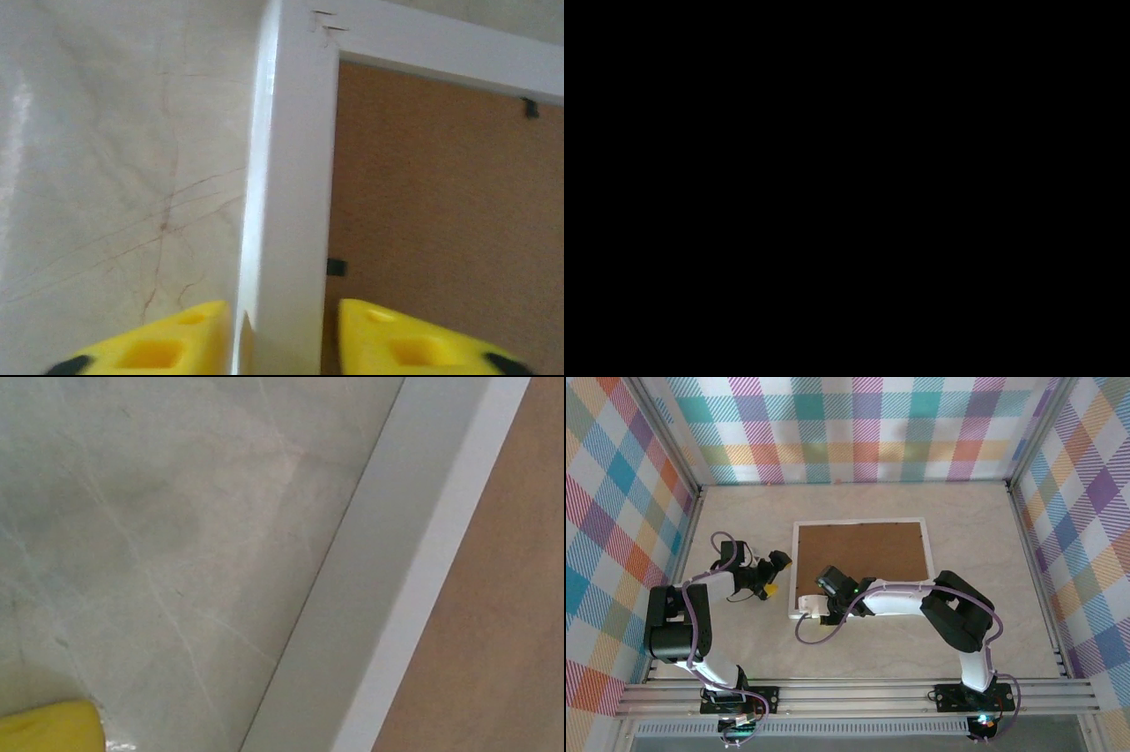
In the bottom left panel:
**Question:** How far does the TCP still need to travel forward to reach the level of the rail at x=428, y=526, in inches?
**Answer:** 1.4 inches

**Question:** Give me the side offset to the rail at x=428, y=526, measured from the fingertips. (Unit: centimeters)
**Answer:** right: 1.9 centimeters

